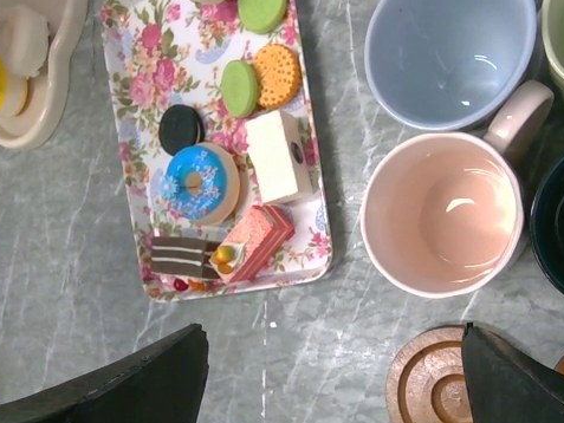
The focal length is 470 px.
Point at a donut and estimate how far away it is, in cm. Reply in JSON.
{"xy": [201, 180], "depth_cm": 38.4}
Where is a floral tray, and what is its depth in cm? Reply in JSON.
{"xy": [169, 44], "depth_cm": 42.5}
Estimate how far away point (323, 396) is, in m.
0.39
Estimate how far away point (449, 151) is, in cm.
26.9
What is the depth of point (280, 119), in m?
0.35
